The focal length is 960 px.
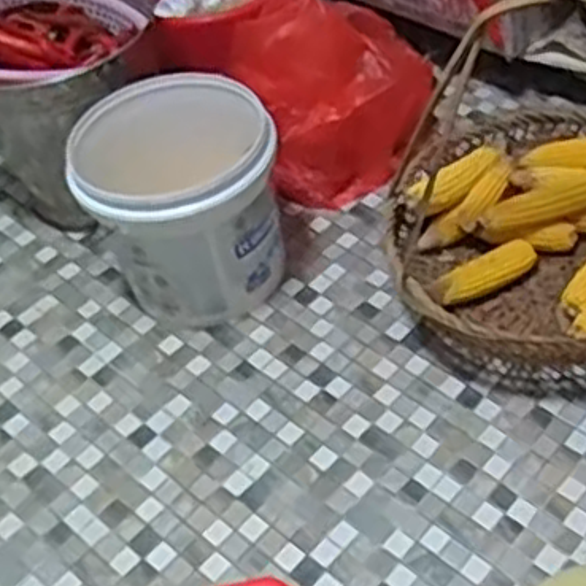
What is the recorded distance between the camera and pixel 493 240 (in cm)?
132.9

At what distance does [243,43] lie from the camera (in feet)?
4.617

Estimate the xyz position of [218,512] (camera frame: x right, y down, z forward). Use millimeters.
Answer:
(-84, 257, 1184)

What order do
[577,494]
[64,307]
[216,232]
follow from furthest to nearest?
1. [64,307]
2. [216,232]
3. [577,494]

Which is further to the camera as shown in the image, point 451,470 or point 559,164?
point 559,164

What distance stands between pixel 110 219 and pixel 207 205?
11.6cm

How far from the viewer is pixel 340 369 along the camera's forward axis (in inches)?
51.30

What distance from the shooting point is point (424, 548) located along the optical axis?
1109 millimetres

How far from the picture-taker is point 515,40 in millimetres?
1490

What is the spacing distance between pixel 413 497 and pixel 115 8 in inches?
32.55

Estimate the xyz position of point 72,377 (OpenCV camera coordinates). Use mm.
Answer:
(-286, 109, 1347)

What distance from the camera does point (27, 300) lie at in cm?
144.5

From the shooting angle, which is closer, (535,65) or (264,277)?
(264,277)

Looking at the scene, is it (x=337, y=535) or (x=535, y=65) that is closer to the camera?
(x=337, y=535)

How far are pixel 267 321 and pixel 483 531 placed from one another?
0.435 meters

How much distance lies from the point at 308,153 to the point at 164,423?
449mm

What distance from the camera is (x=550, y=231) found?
1.310 meters

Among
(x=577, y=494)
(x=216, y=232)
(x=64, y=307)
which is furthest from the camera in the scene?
(x=64, y=307)

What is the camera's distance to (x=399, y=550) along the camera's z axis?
1.115 metres

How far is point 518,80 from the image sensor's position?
156.1cm

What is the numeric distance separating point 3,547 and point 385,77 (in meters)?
0.798

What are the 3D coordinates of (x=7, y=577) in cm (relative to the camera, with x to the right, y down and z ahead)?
(-31.6, 31.8, 117.6)

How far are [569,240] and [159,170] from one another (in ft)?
1.846
